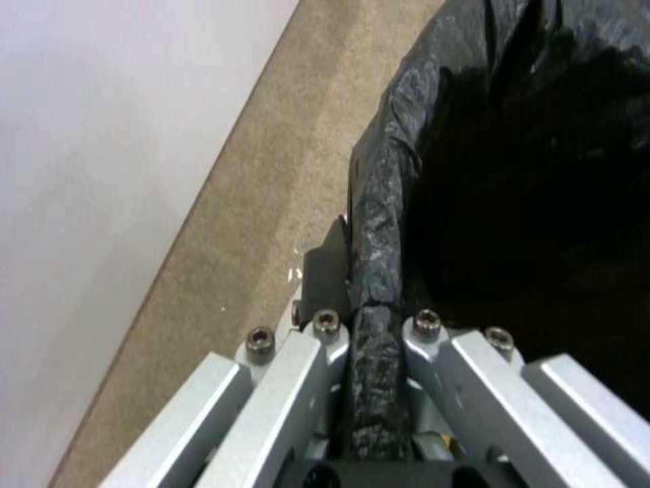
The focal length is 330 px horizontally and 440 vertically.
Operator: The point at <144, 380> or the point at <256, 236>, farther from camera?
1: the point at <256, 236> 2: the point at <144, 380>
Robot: 1
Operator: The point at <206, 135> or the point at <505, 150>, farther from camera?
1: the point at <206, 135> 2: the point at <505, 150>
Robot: 1
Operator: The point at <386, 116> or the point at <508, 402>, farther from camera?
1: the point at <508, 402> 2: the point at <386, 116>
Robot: 2
